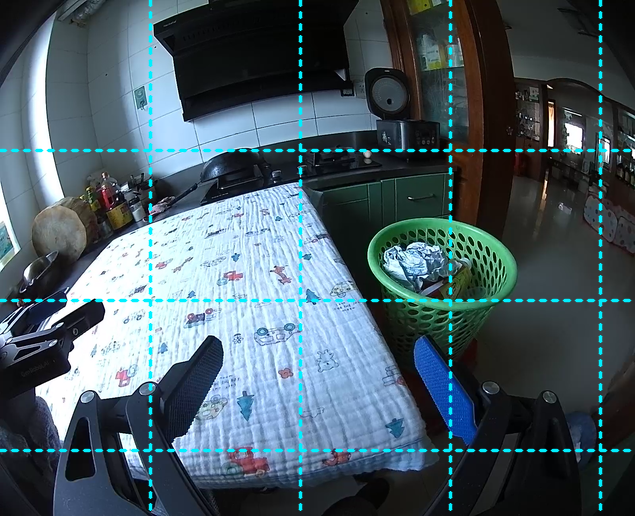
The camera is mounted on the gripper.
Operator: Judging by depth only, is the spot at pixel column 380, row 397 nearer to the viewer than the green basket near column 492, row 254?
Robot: yes
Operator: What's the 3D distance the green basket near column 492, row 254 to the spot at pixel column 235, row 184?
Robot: 96.2 centimetres
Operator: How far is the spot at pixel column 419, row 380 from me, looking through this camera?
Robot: 44.1 centimetres
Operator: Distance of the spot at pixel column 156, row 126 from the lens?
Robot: 94.5 centimetres
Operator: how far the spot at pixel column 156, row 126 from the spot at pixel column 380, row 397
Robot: 149.2 centimetres
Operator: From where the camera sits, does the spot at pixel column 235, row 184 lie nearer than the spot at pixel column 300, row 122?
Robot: yes
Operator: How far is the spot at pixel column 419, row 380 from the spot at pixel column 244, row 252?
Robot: 43.5 centimetres
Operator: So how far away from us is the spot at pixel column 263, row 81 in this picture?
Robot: 93.5 centimetres
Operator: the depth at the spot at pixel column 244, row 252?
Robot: 43.4 centimetres
